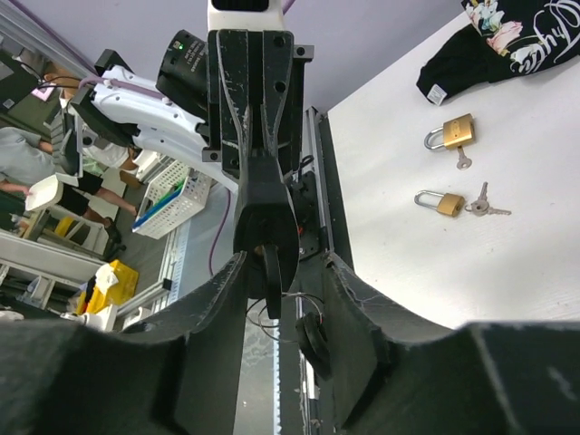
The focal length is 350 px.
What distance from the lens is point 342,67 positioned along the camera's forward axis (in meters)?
0.780

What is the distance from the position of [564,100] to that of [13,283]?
4118 millimetres

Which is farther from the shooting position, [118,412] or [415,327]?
[415,327]

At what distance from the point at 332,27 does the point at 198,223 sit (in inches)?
23.71

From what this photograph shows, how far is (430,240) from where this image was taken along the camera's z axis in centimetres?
48.3

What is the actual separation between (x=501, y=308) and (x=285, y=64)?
34.5 centimetres

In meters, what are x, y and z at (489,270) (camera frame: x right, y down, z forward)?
(0.235, 0.061, 0.413)

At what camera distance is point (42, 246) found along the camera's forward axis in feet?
10.846

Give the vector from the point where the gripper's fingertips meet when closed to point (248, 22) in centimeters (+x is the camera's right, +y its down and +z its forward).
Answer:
(-2.8, -15.9, 10.4)

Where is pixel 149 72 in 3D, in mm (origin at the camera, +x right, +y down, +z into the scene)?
(-308, -323, 775)

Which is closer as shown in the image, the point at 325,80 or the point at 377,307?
the point at 377,307

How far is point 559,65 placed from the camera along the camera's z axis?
0.466 m

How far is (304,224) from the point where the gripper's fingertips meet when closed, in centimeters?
51.3

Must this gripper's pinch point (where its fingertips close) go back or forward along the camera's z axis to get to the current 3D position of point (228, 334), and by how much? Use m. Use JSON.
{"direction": "back", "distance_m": 0.061}

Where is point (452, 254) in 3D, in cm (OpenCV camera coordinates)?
(20.9, 4.6, 45.3)

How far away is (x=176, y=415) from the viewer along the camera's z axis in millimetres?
58

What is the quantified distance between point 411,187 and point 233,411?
505 mm

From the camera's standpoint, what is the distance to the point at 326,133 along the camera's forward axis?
2.529 ft

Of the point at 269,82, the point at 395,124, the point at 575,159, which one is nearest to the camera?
the point at 269,82

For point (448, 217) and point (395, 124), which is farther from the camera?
point (395, 124)

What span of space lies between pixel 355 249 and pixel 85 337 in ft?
1.808

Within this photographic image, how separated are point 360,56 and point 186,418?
2.676ft

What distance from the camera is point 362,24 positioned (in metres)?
0.709

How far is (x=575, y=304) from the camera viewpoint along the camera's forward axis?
1.131 ft

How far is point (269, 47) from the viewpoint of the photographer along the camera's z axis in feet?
0.782

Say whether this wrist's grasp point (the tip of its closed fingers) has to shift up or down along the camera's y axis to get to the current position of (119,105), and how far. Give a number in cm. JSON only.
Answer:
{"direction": "up", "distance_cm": 16.0}

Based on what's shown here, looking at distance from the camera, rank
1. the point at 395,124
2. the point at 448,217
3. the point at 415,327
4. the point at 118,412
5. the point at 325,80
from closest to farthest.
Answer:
the point at 118,412
the point at 415,327
the point at 448,217
the point at 395,124
the point at 325,80
